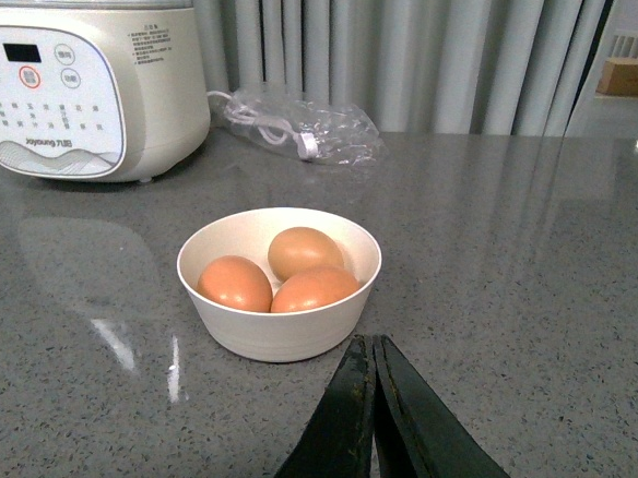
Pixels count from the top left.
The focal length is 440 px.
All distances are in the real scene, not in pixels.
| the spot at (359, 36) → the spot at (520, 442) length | 57 centimetres. |
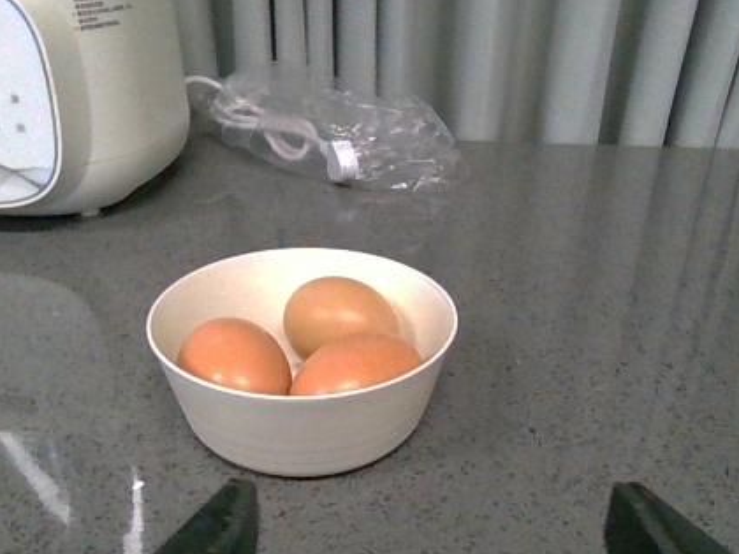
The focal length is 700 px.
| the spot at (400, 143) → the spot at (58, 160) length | 25 centimetres. |
